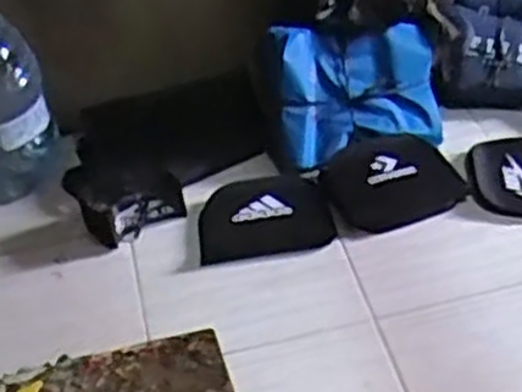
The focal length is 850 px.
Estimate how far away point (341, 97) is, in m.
1.756
